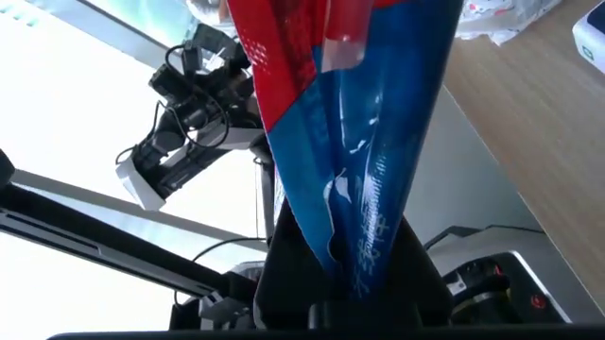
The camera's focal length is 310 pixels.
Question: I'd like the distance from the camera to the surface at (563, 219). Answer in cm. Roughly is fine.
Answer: about 35 cm

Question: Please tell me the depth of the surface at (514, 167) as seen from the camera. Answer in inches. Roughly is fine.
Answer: about 16 in

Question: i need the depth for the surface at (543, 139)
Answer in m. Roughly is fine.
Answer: about 0.40 m

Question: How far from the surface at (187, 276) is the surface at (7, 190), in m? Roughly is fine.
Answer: about 0.22 m

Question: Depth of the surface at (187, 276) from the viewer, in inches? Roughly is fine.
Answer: about 16 in

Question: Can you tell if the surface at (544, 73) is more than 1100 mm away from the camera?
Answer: no

